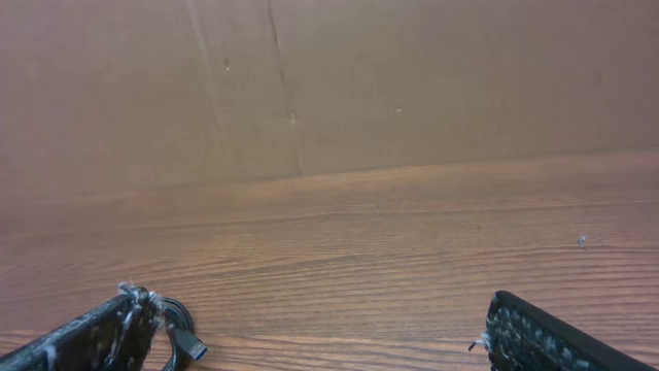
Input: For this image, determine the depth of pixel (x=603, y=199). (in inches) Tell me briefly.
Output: Around 16.8 in.
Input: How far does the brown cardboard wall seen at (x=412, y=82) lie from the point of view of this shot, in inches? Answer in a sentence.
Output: It's roughly 22.0 in from the lens.
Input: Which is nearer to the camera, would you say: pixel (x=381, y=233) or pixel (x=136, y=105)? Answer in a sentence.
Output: Pretty sure it's pixel (x=381, y=233).
